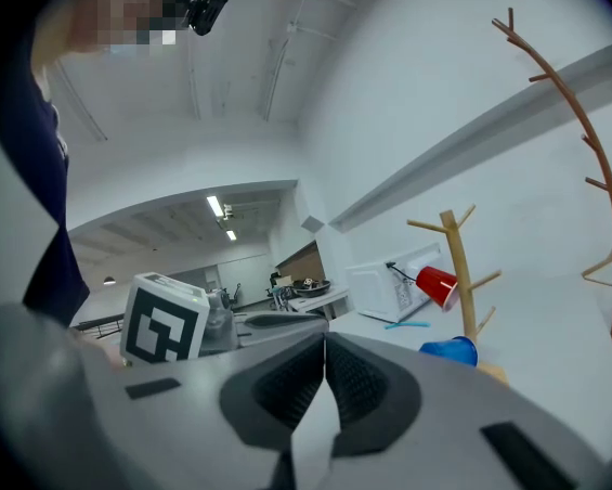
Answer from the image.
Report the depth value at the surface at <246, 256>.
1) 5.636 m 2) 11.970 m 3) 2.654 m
1
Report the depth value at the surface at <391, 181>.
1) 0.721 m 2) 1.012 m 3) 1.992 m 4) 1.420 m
2
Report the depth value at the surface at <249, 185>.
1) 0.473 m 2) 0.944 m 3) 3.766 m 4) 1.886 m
4
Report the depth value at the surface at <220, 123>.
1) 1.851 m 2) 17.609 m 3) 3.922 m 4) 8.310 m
1
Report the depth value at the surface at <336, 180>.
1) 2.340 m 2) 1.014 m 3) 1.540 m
3
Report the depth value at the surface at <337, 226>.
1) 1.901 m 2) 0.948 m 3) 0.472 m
1
